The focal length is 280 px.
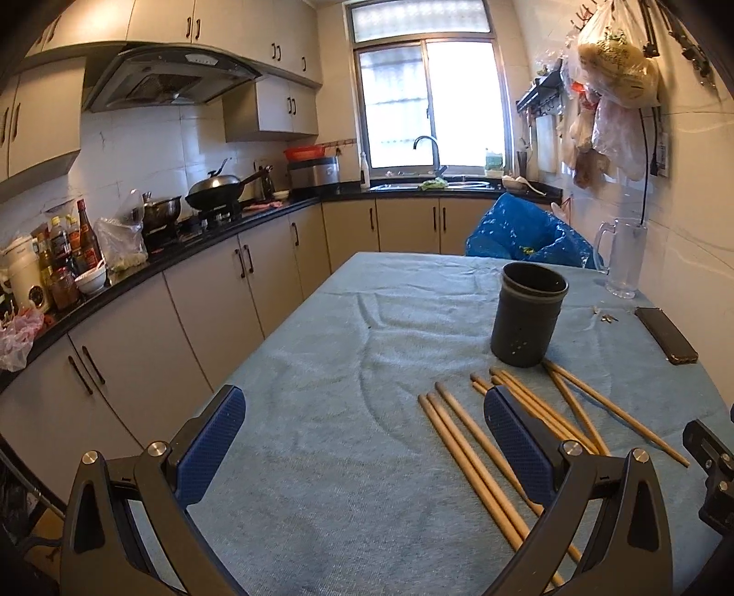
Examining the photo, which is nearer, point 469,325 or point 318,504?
point 318,504

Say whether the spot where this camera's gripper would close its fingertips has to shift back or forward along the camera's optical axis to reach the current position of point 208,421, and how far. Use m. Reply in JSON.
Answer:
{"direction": "back", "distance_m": 0.051}

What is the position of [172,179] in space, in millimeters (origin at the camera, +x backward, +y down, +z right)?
(-1147, -684, -1044)

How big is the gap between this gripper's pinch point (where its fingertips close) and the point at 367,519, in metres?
0.123

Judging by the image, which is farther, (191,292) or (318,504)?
(191,292)

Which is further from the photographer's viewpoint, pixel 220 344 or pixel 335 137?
pixel 335 137

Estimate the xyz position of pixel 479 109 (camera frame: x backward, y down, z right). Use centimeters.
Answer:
(-159.4, -145.1, 84.4)

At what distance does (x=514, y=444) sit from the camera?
0.259 feet

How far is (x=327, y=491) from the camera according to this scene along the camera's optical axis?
0.184 metres

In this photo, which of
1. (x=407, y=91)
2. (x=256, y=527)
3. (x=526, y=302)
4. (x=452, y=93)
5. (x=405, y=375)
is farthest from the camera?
(x=407, y=91)

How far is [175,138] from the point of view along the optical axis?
3.549ft

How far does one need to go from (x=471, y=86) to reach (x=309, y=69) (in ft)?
3.977

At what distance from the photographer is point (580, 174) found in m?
0.805

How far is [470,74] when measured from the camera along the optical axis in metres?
1.466

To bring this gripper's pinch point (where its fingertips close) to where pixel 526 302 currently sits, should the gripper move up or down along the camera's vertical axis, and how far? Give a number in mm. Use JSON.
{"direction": "up", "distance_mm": 38}

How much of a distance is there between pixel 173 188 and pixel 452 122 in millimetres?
1918

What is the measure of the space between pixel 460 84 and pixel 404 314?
83.02 inches

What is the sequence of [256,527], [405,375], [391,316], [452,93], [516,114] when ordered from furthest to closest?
[452,93], [516,114], [391,316], [405,375], [256,527]

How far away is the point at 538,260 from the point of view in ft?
2.028

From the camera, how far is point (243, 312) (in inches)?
45.02

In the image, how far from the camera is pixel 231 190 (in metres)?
1.170

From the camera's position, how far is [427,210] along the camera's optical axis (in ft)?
4.887

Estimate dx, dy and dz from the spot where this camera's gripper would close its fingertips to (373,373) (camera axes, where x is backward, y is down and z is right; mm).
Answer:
(-177, 41, 8)

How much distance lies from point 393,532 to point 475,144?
2.240 meters

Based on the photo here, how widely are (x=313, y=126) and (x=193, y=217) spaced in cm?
122.4

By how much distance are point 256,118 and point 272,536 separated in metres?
1.823

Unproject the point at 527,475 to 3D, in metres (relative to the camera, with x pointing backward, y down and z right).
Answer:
(-0.067, 0.054, 0.051)
